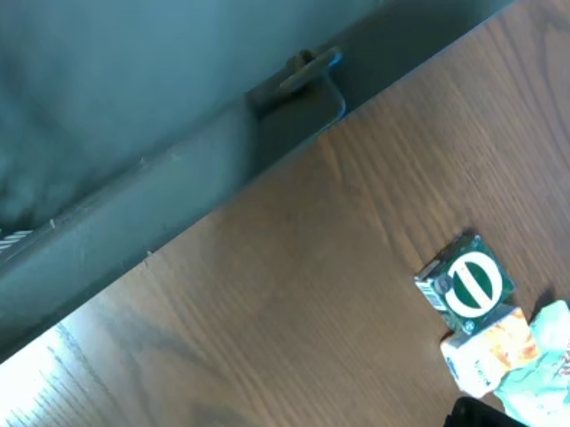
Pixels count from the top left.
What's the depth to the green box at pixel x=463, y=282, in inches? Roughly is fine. 16 in
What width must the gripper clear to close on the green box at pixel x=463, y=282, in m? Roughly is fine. 0.07 m
